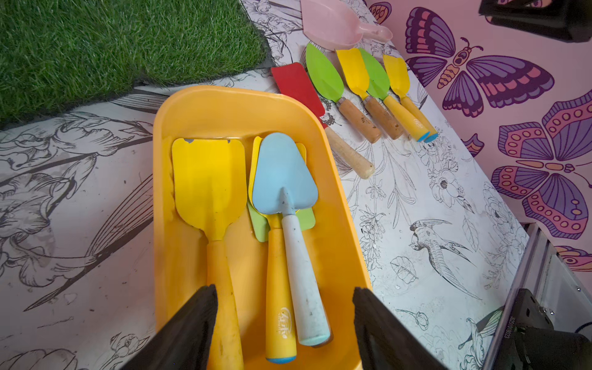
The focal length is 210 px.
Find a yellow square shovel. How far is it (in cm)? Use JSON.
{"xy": [207, 182], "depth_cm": 20.1}
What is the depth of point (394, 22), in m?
0.551
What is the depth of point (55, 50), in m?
0.184
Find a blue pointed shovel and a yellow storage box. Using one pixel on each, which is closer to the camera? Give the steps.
Blue pointed shovel: at (284, 179), depth ~ 23.2 cm
Yellow storage box: at (224, 96), depth ~ 20.2 cm
Comparison: 20.2 < 23.2
Closer to the camera: yellow storage box
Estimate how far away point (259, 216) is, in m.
0.223
